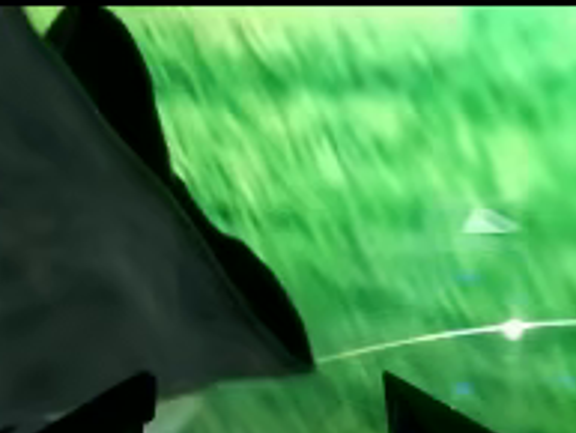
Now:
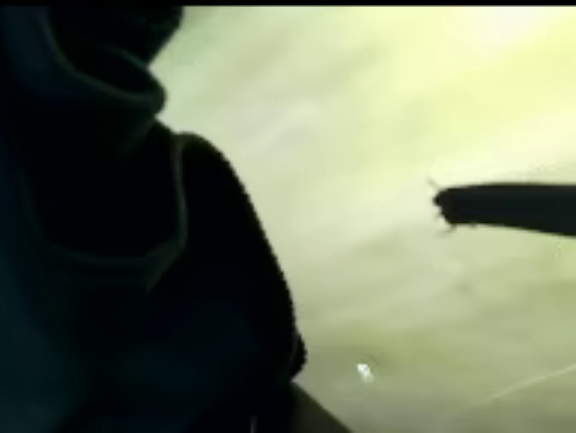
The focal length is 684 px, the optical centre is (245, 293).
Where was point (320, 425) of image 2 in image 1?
on the gripper
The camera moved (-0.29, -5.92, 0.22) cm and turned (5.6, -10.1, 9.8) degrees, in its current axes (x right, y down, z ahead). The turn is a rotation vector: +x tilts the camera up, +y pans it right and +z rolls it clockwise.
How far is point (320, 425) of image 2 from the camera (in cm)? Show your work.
In image 1: it moves with the camera, so can't triangulate
Depth ≈ 13.5 cm
